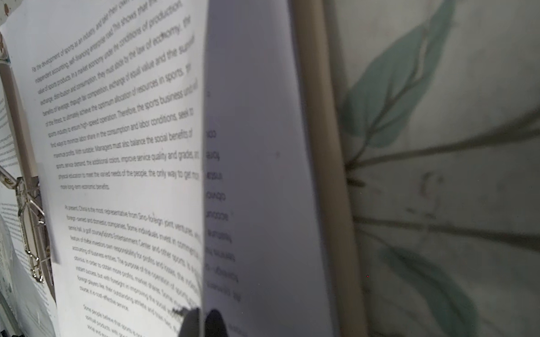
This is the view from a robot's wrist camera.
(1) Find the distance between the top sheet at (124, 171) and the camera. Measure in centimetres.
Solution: Approximately 13.5 cm.
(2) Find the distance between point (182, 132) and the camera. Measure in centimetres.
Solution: Approximately 10.6 cm.
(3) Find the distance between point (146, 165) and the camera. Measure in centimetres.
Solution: Approximately 12.2 cm.
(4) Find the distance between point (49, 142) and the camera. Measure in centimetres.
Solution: Approximately 18.6 cm.
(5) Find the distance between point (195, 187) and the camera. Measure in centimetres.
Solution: Approximately 10.9 cm.
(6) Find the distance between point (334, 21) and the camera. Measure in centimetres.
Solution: Approximately 7.6 cm.
